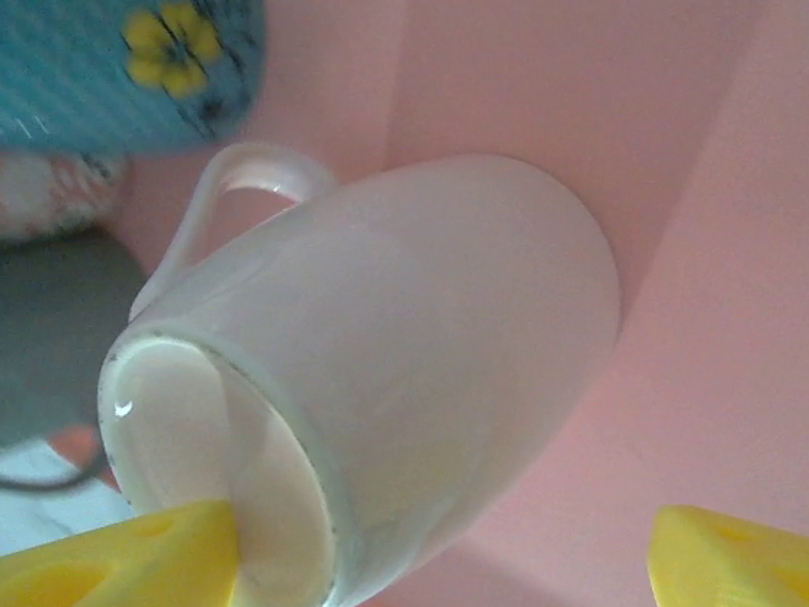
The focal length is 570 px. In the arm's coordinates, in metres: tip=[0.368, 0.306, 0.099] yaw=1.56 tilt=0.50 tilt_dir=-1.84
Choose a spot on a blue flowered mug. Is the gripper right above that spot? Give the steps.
Blue flowered mug: pixel (108, 55)
Spot straight below the gripper: (444, 531)
Error right in the picture ~ -0.109 m
Error up in the picture ~ 0.081 m
Picture right, in the arm's axes = (cos(yaw), sin(yaw)) = (cos(1.56), sin(1.56)) = (0.011, 1.000)
Picture up, in the arm's axes = (-sin(yaw), cos(yaw)) = (-1.000, 0.011)
Move = error right * picture right + error up * picture up = -0.109 * (0.011, 1.000) + 0.081 * (-1.000, 0.011) = (-0.082, -0.108) m
Target = tip + move = (0.368, 0.306) + (-0.082, -0.108) = (0.286, 0.198) m
Length of the move = sqrt((-0.082)**2 + (-0.108)**2) = 0.136 m
Lined up (within 0.02 m)? 0.136 >= 0.02, so no
